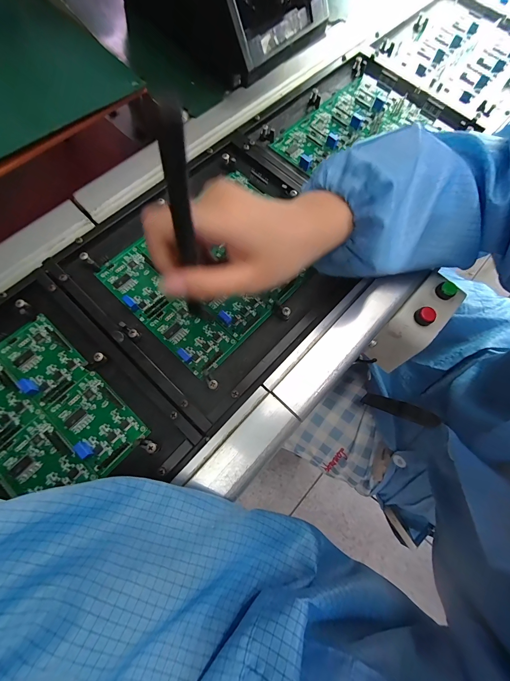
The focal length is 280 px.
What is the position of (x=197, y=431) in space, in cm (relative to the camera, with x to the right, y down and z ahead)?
(-4.8, 7.7, 23.4)

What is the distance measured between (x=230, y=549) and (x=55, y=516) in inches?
4.22

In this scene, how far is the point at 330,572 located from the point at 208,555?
116 millimetres

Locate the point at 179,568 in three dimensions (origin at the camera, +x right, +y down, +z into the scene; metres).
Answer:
(-0.045, 0.135, 0.166)

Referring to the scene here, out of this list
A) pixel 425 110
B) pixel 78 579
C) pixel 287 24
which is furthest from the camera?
pixel 425 110

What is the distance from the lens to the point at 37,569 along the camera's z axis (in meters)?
0.151

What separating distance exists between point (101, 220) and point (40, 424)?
0.209 meters

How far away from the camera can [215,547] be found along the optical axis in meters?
0.179

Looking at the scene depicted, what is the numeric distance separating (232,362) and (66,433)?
15.2cm

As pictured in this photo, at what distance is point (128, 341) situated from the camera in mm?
255

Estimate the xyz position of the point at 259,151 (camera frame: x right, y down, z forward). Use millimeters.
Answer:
(5, -226, 335)

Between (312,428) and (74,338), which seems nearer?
(74,338)

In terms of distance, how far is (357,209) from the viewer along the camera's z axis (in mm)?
198

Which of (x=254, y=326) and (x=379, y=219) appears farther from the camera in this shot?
(x=254, y=326)

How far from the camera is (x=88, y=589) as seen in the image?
145 millimetres

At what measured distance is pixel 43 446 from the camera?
0.232 metres

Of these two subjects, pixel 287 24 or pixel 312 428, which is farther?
pixel 312 428

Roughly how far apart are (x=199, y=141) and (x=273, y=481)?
91.7cm

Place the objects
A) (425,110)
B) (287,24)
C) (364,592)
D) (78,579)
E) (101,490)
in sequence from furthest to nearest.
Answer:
(425,110) → (287,24) → (364,592) → (101,490) → (78,579)

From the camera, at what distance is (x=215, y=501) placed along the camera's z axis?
0.677 feet

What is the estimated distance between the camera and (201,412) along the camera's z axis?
0.240 metres

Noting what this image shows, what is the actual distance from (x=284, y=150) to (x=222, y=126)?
8.1 centimetres

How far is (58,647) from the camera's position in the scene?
130 mm
